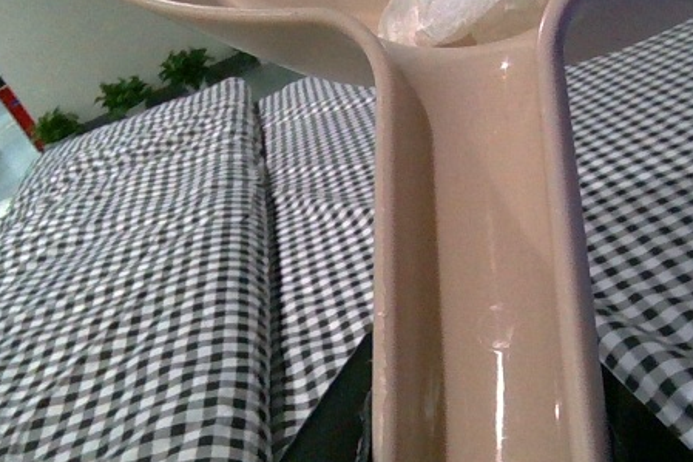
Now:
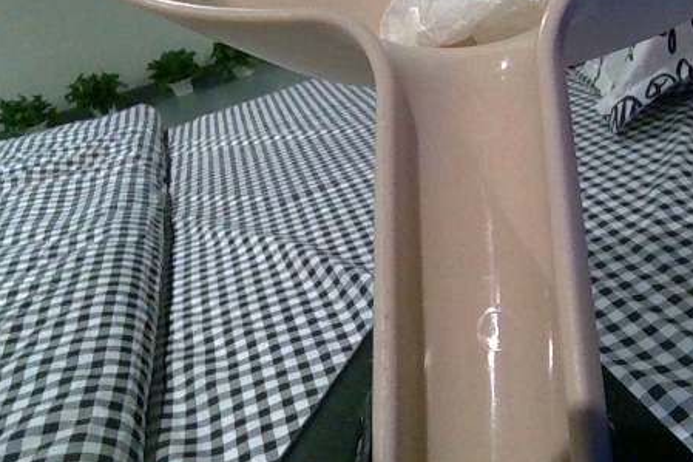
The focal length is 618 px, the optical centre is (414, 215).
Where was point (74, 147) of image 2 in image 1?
[172, 126]
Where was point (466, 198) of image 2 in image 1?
moved
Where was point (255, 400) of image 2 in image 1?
hidden
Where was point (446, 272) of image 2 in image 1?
moved
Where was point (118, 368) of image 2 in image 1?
[237, 361]
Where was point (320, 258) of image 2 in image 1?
hidden
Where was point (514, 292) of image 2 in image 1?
moved
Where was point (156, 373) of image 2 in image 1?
[274, 360]
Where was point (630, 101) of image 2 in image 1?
out of view
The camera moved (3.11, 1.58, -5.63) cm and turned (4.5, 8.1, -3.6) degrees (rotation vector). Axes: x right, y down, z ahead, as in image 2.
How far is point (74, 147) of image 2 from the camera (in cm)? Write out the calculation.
Match in image 1: (172, 126)
Lens distortion: small
Without the rotation = (172, 126) rotated by (-4.5, -8.1, 3.6) degrees = (73, 152)
Shift in y = 152 - 147 = 5 px, too small to triangulate
Depth by eye ≈ 132.3 cm
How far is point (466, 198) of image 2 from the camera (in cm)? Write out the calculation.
Match in image 1: it moved, so can't triangulate
Depth by eye ≈ 9.9 cm
